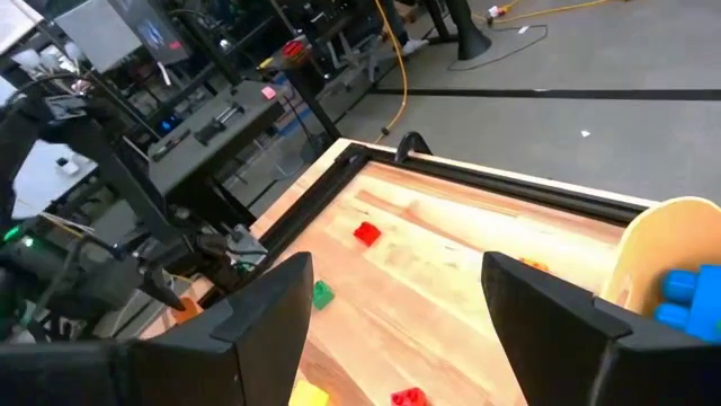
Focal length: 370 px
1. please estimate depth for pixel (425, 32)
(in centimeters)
I'd estimate 355.5 cm.
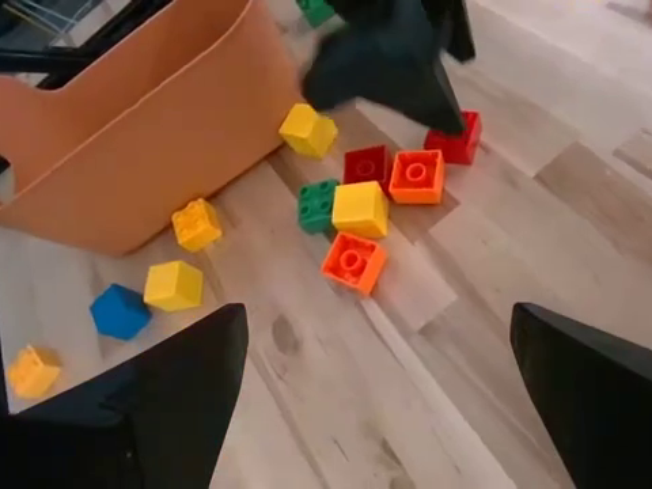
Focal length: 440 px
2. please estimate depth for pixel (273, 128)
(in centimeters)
I'd estimate 36.0 cm.
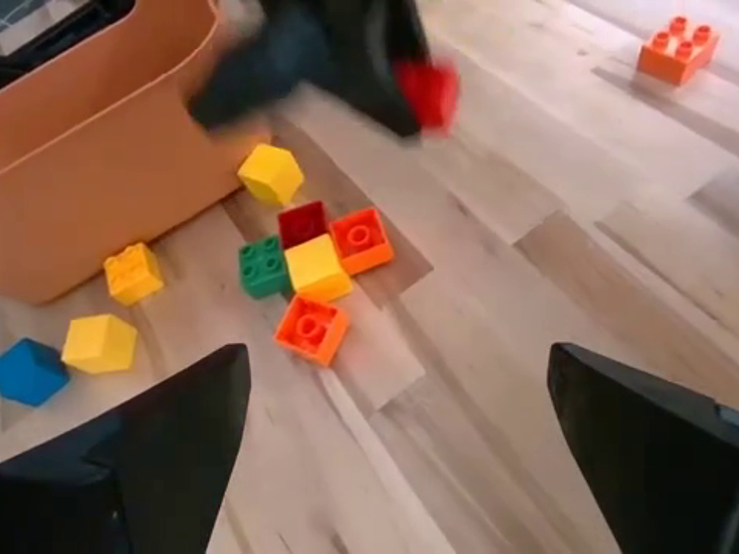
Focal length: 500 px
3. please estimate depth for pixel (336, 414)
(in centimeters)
I'd estimate 28.4 cm.
